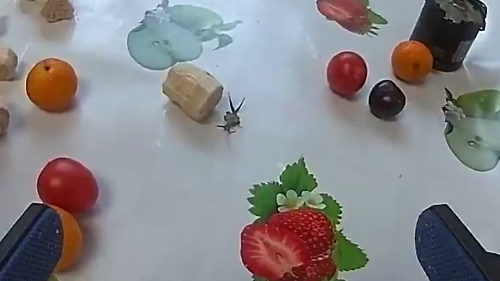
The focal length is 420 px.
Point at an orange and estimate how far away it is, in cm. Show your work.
Pixel: (412, 59)
Opposite edges: (412, 40), (412, 84)
Apparent size = 84 - 40 = 44 px
Real size ~ 3.6 cm
Depth = focal length * real size / apparent size = 420 * 3.6 / 44 = 34.4 cm
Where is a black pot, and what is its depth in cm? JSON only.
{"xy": [446, 23], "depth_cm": 32.9}
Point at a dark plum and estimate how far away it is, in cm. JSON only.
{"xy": [386, 98], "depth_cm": 29.7}
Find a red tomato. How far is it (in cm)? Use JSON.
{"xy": [66, 185], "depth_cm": 20.5}
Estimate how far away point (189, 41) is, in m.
0.336
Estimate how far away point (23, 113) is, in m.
0.261
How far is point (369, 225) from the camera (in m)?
0.240
